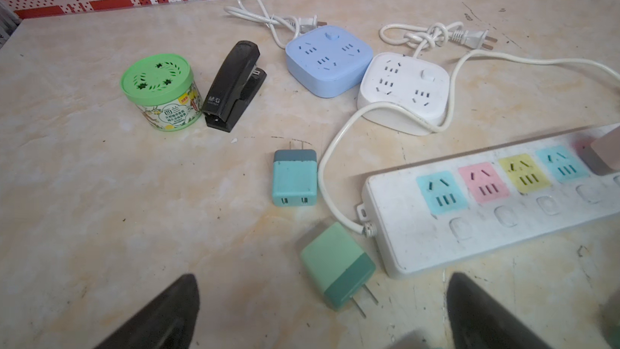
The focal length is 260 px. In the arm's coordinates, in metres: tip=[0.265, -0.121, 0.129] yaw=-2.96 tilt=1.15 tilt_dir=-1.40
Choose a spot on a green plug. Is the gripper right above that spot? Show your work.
Green plug: at (336, 265)
Where the gripper would land: (319, 330)
Error right in the picture: about 0.014 m
Error up in the picture: about 0.035 m
Picture right, in the arm's axes = (cos(yaw), sin(yaw)) = (cos(-2.96), sin(-2.96)) = (-0.984, -0.181)
Picture up, in the arm's axes = (-sin(yaw), cos(yaw)) = (0.181, -0.984)
Move = error right * picture right + error up * picture up = 0.014 * (-0.984, -0.181) + 0.035 * (0.181, -0.984) = (-0.007, -0.037) m
New position = tip + move = (0.265, -0.121) + (-0.007, -0.037) = (0.258, -0.158) m
Distance to move = sqrt((-0.007)^2 + (-0.037)^2) = 0.038 m
Lined up (within 0.02 m)? 0.038 >= 0.02, so no
